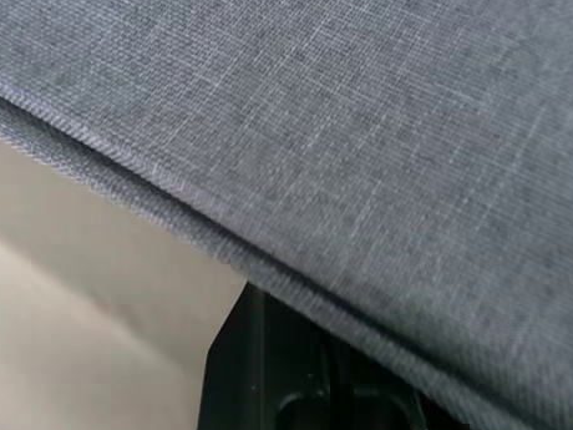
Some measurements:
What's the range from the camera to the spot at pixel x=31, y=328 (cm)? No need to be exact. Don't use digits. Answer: twelve centimetres
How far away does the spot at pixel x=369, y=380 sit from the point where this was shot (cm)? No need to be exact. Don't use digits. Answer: six centimetres
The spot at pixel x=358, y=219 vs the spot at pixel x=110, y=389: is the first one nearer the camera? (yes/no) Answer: yes
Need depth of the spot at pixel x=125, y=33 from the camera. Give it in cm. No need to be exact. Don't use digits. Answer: seven centimetres
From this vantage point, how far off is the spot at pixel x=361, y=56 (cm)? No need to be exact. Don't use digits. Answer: seven centimetres
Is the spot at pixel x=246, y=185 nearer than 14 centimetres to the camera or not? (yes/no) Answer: yes
